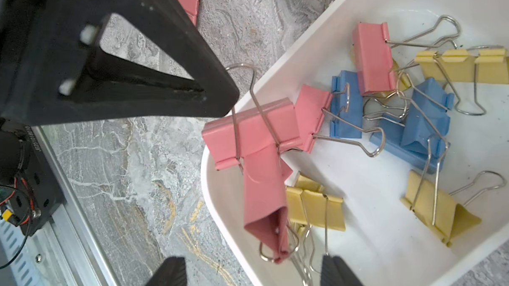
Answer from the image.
The estimated depth of the pink clip at (371, 35) from the camera is 0.22 meters.
The estimate for the length of the pink clip at (371, 35) is 0.05 meters.
Measured across, the pink clip at (371, 35) comes to 0.03 meters.
